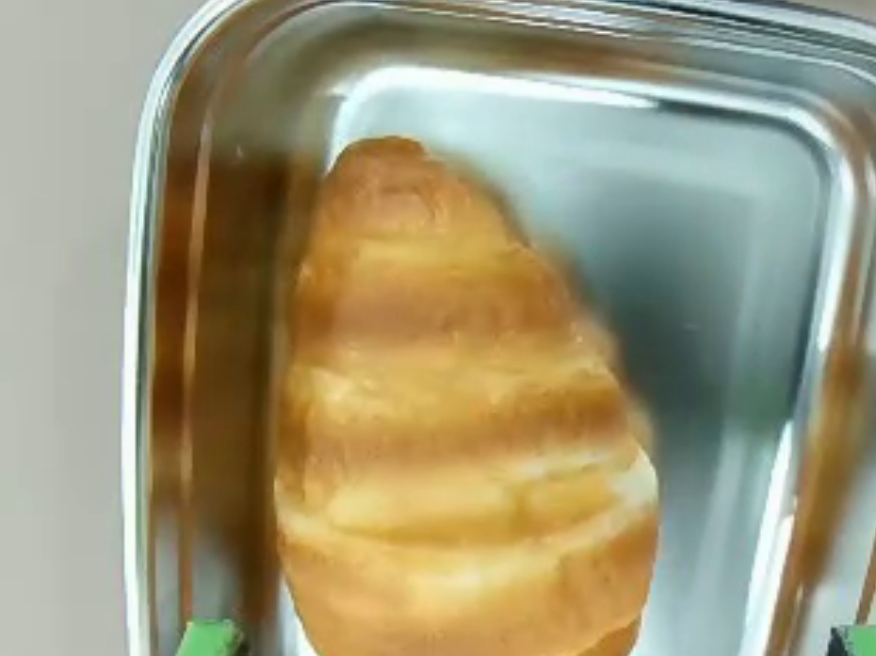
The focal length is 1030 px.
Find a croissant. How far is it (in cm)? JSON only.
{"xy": [462, 516], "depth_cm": 16.2}
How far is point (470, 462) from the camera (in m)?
0.163
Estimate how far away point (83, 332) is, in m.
0.207
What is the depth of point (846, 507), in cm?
18.0
